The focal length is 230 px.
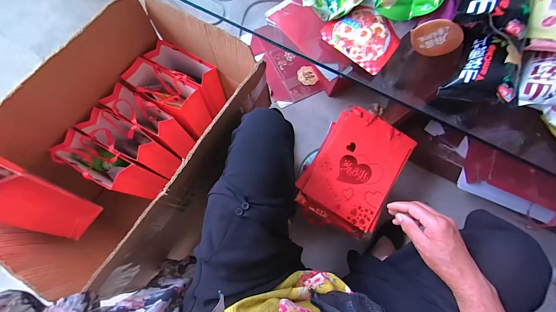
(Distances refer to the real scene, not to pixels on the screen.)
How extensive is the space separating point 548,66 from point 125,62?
0.853 metres

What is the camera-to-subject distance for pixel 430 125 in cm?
76.5

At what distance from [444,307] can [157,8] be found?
78.1 cm

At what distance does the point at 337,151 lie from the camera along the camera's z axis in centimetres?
62.6

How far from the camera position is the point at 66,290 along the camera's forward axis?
39.2 centimetres

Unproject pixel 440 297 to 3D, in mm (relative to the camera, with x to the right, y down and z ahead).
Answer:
(246, 214, 353)

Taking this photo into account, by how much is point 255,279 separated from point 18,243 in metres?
0.438

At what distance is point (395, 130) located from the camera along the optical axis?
2.115 ft

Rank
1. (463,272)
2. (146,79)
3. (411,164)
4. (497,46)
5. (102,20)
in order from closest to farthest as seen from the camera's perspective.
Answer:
(463,272) → (497,46) → (102,20) → (146,79) → (411,164)

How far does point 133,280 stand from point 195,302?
0.676ft

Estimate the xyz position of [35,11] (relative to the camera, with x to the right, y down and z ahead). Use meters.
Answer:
(-1.015, -0.605, 0.977)

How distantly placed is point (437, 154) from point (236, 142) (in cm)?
70.8

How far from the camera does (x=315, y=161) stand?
2.155 feet

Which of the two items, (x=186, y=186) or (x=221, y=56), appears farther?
(x=221, y=56)

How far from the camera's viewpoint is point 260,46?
96.8 centimetres

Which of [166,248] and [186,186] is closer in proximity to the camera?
[186,186]

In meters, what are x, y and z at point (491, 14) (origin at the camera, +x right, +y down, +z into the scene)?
(0.299, -0.200, 0.328)

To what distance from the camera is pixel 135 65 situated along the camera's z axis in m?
0.634

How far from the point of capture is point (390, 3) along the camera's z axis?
1.296 feet

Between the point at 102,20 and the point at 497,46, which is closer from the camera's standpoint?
the point at 497,46

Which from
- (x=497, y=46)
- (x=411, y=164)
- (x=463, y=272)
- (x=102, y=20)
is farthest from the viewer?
(x=411, y=164)

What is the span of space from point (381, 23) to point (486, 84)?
191 millimetres

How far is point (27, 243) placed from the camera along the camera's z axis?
1.431 ft
